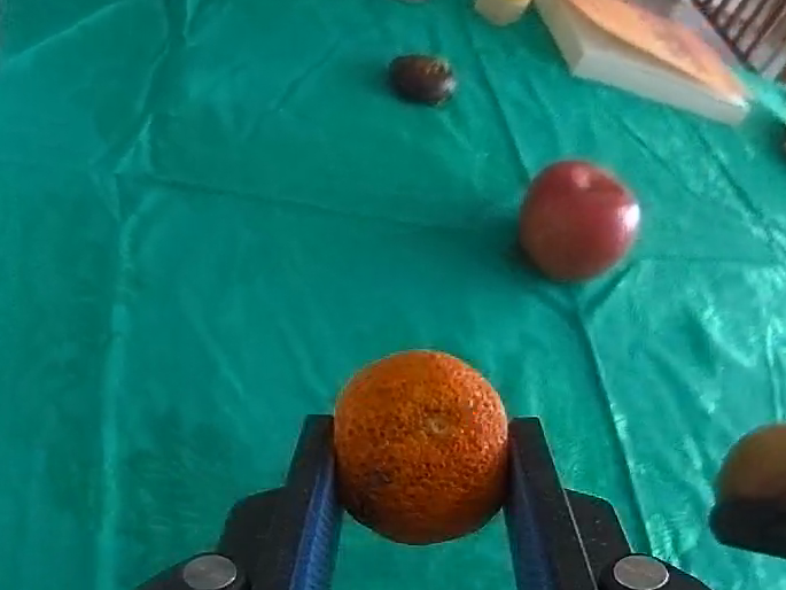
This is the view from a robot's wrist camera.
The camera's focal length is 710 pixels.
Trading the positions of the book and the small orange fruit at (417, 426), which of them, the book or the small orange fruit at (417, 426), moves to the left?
The book

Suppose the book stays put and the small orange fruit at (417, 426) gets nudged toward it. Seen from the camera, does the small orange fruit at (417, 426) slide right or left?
Right

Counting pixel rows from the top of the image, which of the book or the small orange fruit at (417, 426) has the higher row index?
The small orange fruit

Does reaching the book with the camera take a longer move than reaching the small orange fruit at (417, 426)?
Yes

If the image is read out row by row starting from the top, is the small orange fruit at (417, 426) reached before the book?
No

